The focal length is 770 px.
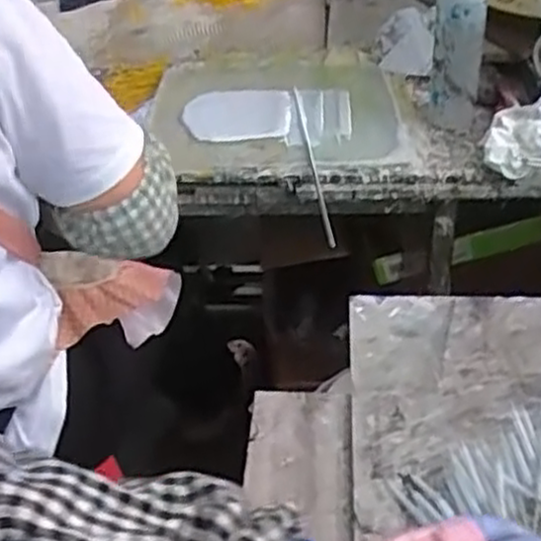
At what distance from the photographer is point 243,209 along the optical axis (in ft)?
3.036

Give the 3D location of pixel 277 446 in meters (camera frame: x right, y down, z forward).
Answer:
(0.005, 0.129, 0.582)

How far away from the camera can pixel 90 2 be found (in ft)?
4.426

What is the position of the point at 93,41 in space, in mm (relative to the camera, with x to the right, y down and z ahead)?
(-293, -379, 1244)

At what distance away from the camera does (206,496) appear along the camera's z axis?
385mm

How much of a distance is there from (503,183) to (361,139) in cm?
19.0

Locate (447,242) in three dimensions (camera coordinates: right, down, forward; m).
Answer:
(0.223, -0.035, 0.962)

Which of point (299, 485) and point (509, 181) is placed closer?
point (299, 485)

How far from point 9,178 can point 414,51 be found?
2.271 ft

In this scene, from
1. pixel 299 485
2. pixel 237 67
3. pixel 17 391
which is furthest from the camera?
pixel 237 67

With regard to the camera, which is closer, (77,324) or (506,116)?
(77,324)

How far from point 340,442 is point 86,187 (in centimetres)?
27.5

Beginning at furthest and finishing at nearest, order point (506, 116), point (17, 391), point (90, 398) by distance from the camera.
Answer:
point (506, 116) → point (90, 398) → point (17, 391)

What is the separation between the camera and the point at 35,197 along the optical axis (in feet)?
2.043

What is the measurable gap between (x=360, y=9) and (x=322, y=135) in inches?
18.06

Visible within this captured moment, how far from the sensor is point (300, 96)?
3.352 feet

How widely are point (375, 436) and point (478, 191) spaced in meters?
0.395

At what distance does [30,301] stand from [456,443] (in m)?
0.353

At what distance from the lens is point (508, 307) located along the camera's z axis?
0.672m

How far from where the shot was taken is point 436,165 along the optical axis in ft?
2.890

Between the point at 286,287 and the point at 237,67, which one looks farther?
the point at 286,287

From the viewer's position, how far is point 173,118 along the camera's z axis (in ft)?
3.310

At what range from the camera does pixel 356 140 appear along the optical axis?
3.101 feet
